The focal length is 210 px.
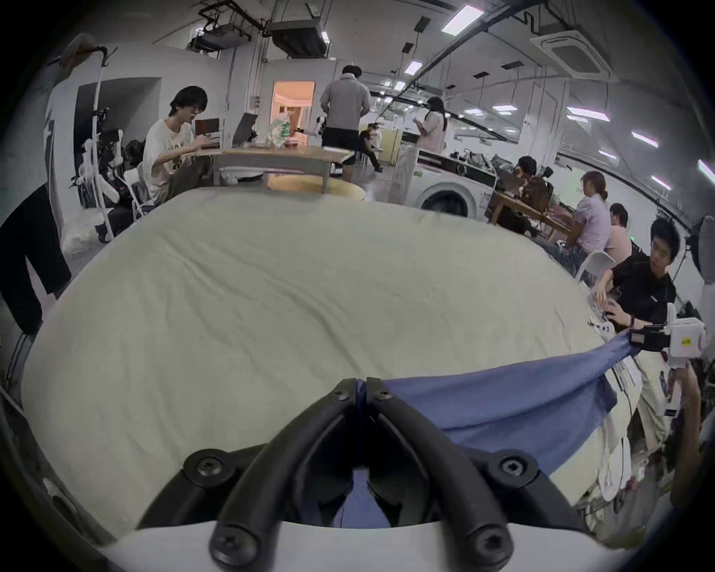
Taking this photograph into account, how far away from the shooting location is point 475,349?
1.038ft

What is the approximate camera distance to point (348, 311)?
1.113ft

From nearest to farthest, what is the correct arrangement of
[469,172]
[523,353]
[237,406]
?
[237,406], [523,353], [469,172]

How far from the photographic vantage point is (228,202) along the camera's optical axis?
0.649 meters

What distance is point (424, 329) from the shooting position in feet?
1.100

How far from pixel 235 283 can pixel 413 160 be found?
1.162 metres

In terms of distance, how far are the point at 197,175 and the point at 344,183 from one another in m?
1.211

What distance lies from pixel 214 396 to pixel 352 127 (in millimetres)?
2590

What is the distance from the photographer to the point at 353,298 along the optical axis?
1.201 ft

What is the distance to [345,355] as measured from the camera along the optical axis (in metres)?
0.276

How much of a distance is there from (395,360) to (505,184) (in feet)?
6.249

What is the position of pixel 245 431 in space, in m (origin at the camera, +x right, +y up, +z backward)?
(-0.120, -0.154, -0.172)

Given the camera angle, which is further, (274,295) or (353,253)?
(353,253)

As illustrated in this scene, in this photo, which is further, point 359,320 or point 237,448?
point 359,320

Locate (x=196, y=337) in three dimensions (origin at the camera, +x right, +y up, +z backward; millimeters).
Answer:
(-230, -71, -239)

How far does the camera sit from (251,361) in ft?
0.782

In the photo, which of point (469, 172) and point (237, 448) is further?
point (469, 172)

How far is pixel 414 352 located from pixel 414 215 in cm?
69.3

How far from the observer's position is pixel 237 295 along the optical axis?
31.6 cm

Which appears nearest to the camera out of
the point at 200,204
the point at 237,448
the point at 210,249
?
the point at 237,448

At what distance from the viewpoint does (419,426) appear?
0.066m

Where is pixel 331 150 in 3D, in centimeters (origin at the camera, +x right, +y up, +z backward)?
(-14.4, 74.2, -99.3)

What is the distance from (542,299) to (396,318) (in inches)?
20.77
